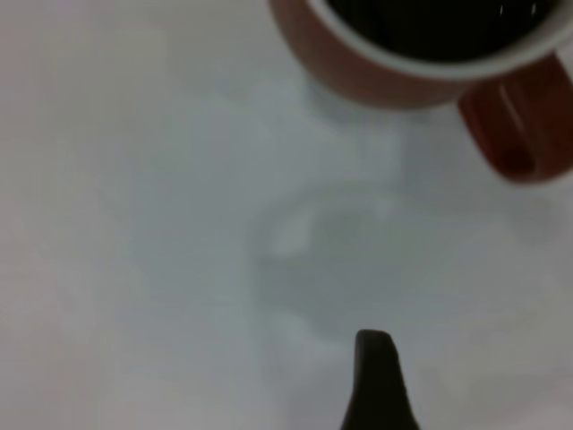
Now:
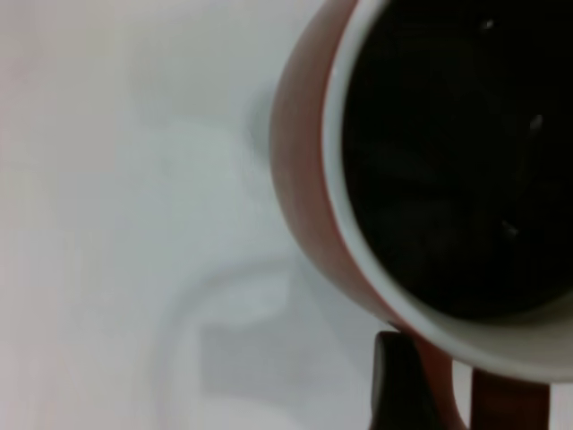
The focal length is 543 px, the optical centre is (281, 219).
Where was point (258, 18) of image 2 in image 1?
out of view
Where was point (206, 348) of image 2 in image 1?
[169, 13]
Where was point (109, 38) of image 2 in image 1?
out of view
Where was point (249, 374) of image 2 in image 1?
[213, 26]
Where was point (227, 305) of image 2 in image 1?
out of view
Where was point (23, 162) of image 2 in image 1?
out of view
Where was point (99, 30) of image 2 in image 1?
out of view
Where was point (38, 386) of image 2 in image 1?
[43, 84]
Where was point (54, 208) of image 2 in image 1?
out of view
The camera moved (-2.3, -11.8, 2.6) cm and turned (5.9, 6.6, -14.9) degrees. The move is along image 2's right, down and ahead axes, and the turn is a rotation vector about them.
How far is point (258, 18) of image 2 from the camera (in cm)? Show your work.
Same point in image 1: out of view, so can't triangulate
Depth: about 18.2 cm
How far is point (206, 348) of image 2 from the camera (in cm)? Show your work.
Same point in image 1: (169, 13)
Lens distortion: small
Corrected for the turn = (169, 13) rotated by (-5.9, -6.6, 14.9) degrees = (158, 41)
Shift in y = 41 - 348 = -307 px
Pixels from centre = 41 - 219 = -178 px
Depth = (focal length * move down - pixels from centre * move ahead) / shift = (543 * (-11.8) - (-178) * 2.6) / (-307) = (-6407.4 - (-462.8)) / (-307) = -5944.6 / (-307) = 19.4 cm
